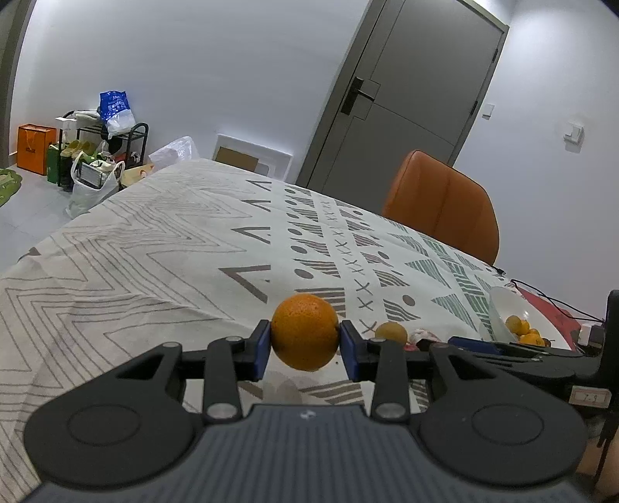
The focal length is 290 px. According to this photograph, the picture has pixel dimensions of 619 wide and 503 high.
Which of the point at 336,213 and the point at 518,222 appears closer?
the point at 336,213

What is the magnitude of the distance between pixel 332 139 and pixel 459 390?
1.694 meters

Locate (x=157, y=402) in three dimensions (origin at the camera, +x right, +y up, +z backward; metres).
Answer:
(-0.037, -0.035, -0.057)

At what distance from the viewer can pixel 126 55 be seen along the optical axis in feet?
3.924

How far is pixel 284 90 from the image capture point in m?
1.431

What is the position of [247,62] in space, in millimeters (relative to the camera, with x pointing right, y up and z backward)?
(-336, 1112, -1330)

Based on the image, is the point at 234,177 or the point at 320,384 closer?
the point at 320,384

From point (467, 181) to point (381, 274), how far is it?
2.434 feet

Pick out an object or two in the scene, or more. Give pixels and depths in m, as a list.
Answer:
- orange (305,331): 0.134 m
- tabletop (155,248): 0.224 m

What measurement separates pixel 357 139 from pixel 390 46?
2.071ft

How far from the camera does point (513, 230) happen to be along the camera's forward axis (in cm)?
107.0

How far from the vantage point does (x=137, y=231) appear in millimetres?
233

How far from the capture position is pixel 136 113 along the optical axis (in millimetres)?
1418

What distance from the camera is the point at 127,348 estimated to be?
0.142 meters

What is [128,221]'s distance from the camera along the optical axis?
0.239 m

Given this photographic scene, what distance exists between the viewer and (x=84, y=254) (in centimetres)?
18.2

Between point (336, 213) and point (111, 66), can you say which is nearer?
point (336, 213)

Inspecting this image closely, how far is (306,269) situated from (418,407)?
6.34 inches
